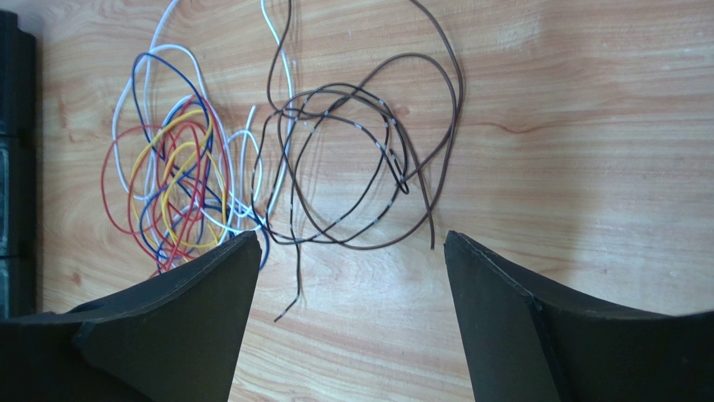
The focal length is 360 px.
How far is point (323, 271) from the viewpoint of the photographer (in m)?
0.22

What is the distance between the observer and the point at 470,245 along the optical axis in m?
0.12

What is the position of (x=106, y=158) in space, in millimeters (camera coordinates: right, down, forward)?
(-226, -38, 328)

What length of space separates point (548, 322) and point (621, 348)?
0.060 ft

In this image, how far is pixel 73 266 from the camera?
366 millimetres

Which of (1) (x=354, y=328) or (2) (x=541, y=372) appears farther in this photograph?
(1) (x=354, y=328)

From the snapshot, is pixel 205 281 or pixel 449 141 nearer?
pixel 205 281

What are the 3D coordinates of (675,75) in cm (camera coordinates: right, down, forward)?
(13.0, -5.0, 14.3)

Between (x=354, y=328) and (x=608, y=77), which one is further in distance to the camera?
(x=354, y=328)

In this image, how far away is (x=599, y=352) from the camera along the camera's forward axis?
55 mm

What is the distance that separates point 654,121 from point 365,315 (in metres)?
0.17

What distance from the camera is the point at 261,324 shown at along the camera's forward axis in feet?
0.82

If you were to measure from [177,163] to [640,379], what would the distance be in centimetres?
30.0

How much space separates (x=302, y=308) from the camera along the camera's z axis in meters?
0.23

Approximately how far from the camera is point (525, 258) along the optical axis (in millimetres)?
170

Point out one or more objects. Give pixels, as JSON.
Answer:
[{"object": "dark brown wires", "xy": [369, 159]}]

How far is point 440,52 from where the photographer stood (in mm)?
186

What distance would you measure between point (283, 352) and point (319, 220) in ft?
0.31
